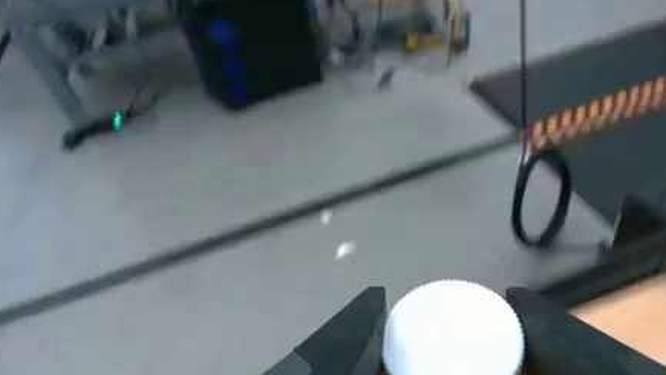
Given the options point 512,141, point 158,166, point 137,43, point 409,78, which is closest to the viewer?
point 512,141

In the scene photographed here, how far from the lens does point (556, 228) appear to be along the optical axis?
51.47 inches

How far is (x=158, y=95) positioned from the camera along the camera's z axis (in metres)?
2.474

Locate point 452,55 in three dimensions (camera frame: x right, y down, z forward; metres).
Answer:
(0.552, -0.602, 2.274)

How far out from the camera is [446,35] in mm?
2390

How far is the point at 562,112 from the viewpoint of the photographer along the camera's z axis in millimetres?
1787

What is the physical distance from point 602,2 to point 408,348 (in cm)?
290.8

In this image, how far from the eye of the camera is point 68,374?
1352 mm

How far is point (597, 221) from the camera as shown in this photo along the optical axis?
4.440 ft

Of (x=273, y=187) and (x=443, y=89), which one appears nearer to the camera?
(x=273, y=187)

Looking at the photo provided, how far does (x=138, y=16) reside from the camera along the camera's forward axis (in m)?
2.421

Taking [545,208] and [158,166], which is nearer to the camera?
[545,208]

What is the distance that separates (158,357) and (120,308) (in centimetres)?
24.6

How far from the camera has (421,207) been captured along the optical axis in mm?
1556

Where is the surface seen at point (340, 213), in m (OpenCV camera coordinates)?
(0.030, 0.085, 1.609)

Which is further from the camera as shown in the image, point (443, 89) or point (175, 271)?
point (443, 89)

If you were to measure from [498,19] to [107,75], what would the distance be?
1994mm

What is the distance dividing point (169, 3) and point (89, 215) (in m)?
1.044

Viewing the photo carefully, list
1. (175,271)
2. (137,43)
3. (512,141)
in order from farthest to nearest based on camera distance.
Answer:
1. (137,43)
2. (512,141)
3. (175,271)

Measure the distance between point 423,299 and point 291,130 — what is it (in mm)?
1977

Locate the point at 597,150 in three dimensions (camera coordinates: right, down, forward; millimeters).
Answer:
(895, -127, 1588)

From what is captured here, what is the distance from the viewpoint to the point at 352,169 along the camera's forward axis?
1774mm

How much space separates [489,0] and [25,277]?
8.001 ft
